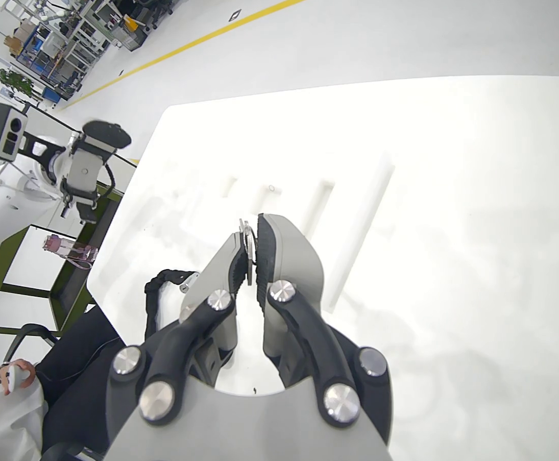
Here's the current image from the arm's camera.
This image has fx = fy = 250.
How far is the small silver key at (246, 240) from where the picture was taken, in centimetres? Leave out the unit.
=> 11.9
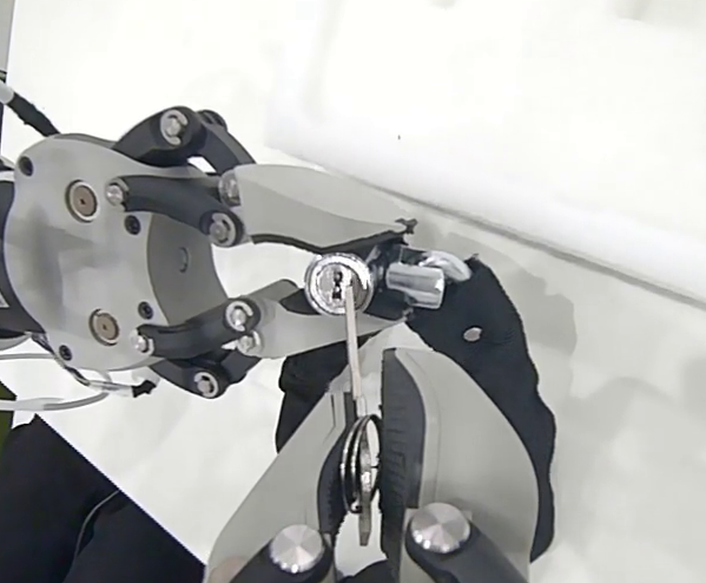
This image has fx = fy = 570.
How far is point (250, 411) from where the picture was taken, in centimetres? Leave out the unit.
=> 34.5
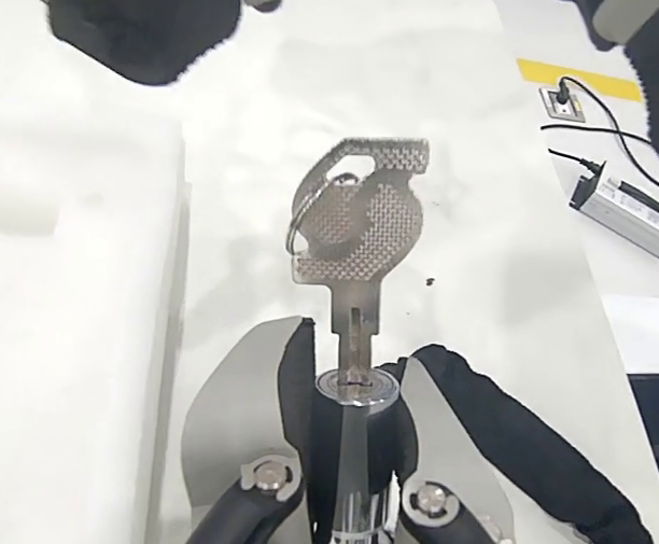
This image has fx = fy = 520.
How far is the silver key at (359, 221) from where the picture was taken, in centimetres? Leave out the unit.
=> 9.9
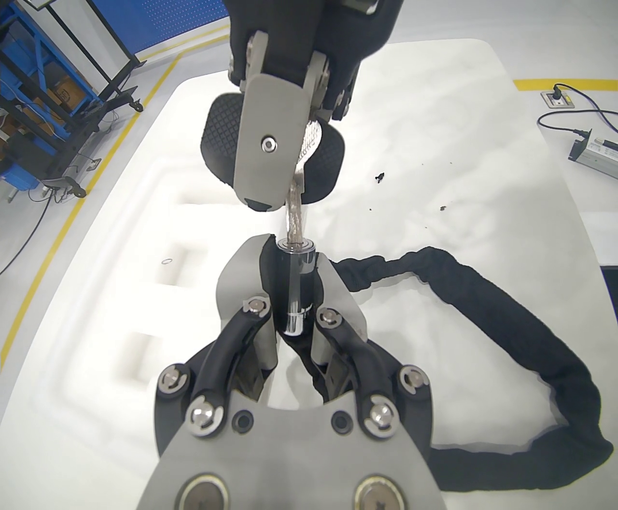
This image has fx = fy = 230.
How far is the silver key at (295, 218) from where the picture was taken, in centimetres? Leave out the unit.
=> 10.6
